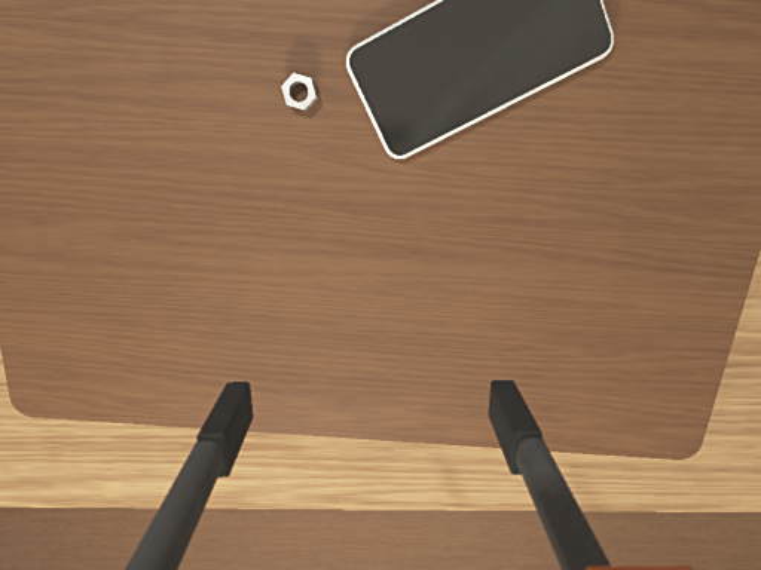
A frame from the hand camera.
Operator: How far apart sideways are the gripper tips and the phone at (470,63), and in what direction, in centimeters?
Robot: 6.1 cm right
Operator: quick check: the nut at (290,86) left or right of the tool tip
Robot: left
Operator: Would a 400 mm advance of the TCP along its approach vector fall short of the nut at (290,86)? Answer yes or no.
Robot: no
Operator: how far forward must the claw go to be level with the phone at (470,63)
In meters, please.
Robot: 0.204 m
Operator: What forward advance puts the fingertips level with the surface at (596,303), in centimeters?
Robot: 20.4 cm
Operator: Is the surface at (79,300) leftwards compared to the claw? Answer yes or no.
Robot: yes
